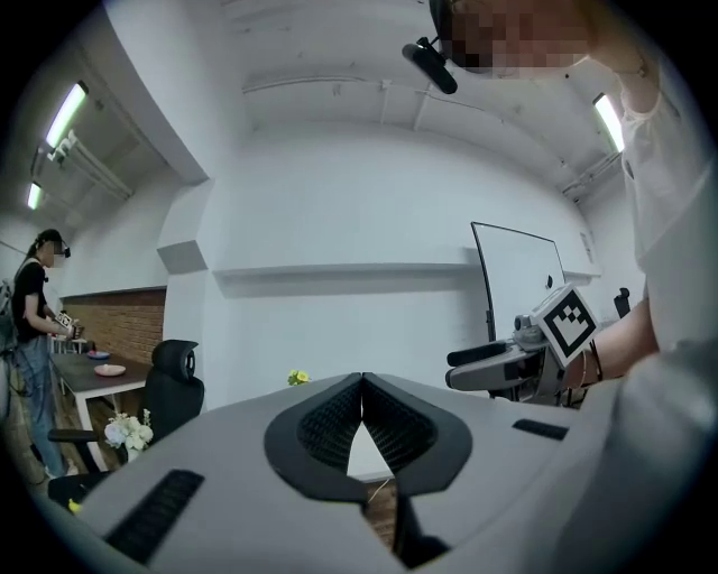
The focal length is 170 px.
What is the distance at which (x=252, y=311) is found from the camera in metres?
0.994

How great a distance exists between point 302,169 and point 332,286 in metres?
0.919

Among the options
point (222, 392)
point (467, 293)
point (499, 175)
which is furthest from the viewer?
point (499, 175)

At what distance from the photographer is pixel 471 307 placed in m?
1.142

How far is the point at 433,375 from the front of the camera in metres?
1.018

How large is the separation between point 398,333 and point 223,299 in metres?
1.206

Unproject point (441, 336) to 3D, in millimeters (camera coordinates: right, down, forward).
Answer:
(555, 348, 1077)

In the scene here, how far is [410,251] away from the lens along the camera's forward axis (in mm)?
1001

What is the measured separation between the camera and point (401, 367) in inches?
39.83

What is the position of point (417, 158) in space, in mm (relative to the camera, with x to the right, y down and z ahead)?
(498, -1125, 1234)

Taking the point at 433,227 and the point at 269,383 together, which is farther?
the point at 433,227

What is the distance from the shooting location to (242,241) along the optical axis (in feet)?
3.012

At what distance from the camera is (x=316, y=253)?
942 mm

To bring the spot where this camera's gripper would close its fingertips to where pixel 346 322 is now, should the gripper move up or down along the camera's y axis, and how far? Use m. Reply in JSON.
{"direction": "down", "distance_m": 0.171}

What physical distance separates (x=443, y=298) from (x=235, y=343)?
4.796 feet

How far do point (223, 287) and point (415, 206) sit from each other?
4.752ft

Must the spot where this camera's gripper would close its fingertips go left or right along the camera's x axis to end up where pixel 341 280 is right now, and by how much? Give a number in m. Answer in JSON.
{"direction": "left", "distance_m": 0.134}

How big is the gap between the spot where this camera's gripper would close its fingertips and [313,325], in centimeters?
97.4

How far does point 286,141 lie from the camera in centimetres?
116.9

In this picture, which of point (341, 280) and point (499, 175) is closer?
point (341, 280)

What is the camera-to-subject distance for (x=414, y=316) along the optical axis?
3.569ft

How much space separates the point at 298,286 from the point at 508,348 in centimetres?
107.0

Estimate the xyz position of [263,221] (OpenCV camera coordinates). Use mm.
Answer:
(-630, -421, 961)

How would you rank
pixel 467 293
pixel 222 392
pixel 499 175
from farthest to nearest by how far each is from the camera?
1. pixel 499 175
2. pixel 467 293
3. pixel 222 392

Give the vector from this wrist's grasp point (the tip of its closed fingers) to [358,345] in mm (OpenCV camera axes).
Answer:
(-24, 316, 907)

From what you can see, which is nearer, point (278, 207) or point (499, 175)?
point (278, 207)

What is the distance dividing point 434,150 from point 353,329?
5.823ft
